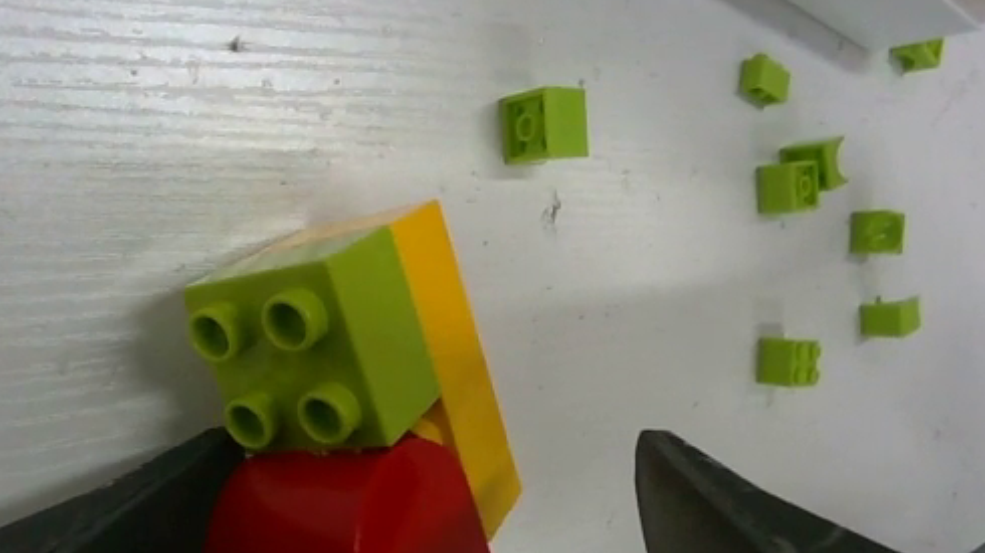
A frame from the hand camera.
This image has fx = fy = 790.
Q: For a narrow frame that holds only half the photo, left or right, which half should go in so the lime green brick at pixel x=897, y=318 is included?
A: Right.
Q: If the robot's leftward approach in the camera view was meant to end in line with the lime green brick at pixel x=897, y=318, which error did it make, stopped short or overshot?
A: Overshot.
